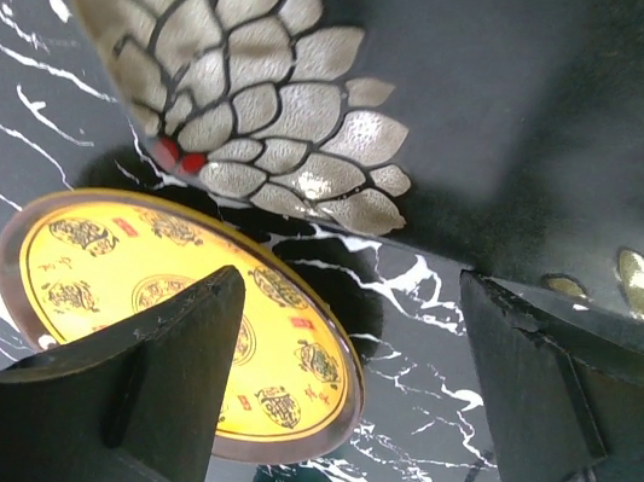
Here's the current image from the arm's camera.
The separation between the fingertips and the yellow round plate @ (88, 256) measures 10.9 centimeters.
